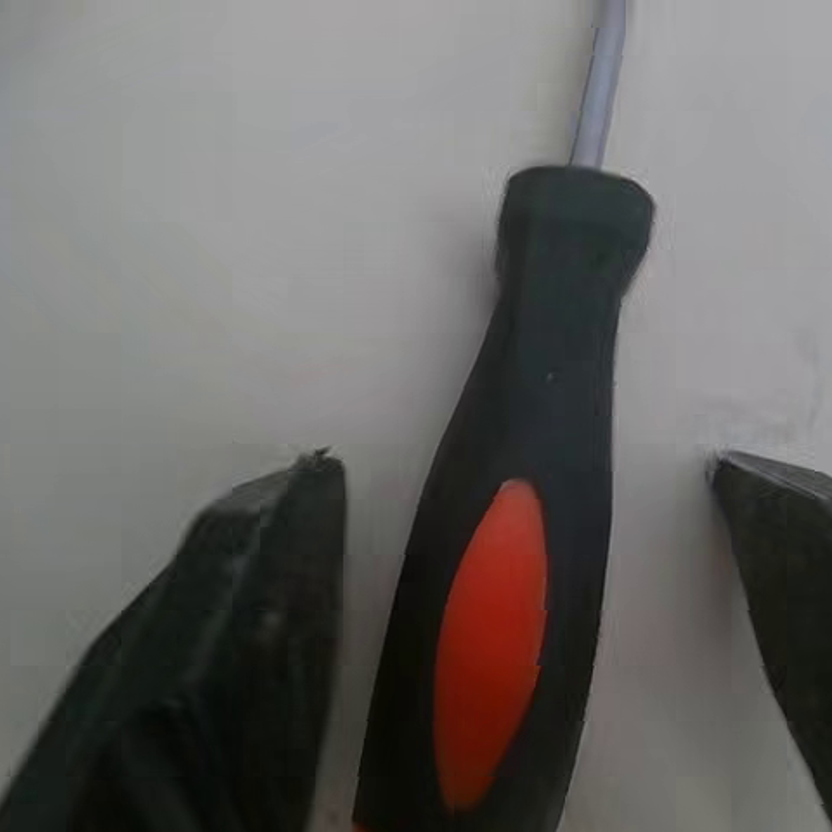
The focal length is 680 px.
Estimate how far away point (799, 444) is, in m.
0.102
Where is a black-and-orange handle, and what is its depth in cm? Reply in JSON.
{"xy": [507, 659], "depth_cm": 7.3}
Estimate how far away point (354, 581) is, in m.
0.098
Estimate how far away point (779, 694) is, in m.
0.081
